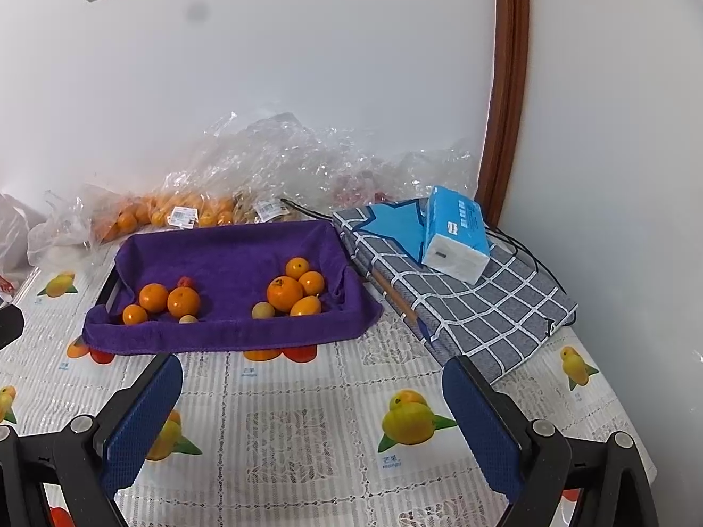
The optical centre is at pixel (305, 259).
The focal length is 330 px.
**Question:** Report the vector from the camera to the blue tissue pack as three numbers in cm, with axes x right, y down, z forward.
**Answer:** [18.8, -3.9, 40.1]

